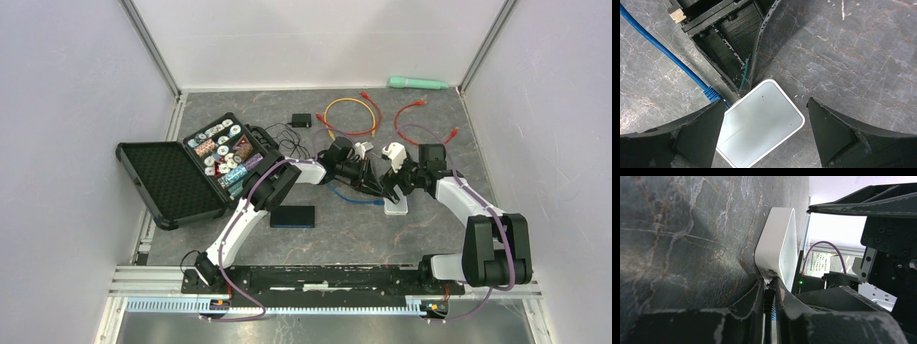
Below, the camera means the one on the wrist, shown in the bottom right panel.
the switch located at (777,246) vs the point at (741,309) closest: point at (741,309)
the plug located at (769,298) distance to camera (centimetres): 12.7
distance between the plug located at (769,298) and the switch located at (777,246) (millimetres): 44
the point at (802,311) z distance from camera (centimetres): 7.0
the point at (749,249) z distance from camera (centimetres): 12.0
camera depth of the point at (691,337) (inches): 1.2
